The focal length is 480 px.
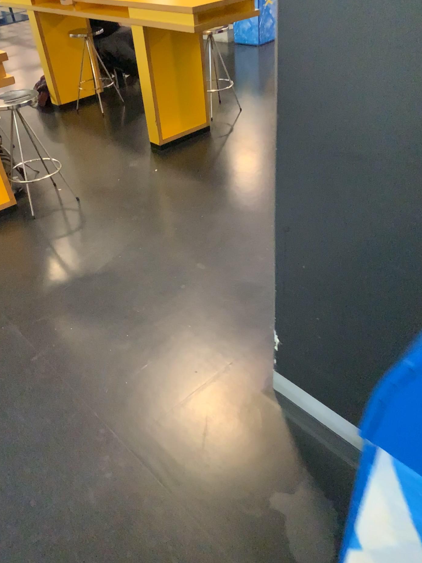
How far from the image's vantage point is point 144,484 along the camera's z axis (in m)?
1.39

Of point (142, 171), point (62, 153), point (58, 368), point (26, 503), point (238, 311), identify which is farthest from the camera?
point (62, 153)

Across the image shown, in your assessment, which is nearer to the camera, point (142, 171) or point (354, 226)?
point (354, 226)

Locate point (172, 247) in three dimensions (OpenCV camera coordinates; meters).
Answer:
(-0.19, -0.17, 2.35)

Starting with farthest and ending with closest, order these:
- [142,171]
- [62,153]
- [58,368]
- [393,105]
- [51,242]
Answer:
[62,153]
[142,171]
[51,242]
[58,368]
[393,105]

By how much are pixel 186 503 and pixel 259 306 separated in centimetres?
84

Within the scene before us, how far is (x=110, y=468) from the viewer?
1.44 meters

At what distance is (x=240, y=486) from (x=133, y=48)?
256cm

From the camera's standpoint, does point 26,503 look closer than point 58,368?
Yes

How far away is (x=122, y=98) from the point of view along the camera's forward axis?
4270 millimetres

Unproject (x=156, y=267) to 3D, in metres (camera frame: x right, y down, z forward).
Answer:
(-0.25, -0.06, 2.23)

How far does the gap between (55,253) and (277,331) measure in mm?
1375

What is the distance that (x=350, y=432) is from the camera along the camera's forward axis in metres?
1.41

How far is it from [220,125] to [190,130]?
0.78 ft

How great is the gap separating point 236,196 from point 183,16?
0.99m

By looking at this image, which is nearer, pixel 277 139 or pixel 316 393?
pixel 277 139

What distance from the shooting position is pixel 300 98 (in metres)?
0.99

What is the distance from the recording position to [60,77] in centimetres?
402

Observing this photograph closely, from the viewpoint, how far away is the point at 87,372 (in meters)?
1.74

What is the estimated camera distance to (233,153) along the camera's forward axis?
315 centimetres

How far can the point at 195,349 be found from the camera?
5.89 ft

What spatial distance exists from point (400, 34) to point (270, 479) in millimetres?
1133

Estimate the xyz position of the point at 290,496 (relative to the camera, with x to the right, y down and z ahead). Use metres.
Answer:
(0.22, 0.58, 1.33)
